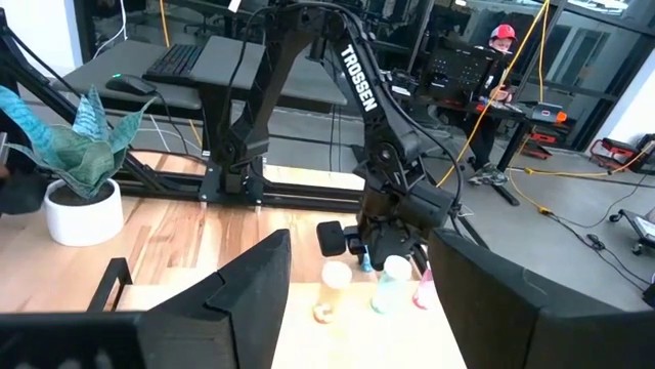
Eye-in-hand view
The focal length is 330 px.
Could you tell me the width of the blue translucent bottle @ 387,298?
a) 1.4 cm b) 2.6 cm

b)

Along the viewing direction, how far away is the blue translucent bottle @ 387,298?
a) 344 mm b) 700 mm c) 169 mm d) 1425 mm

a)

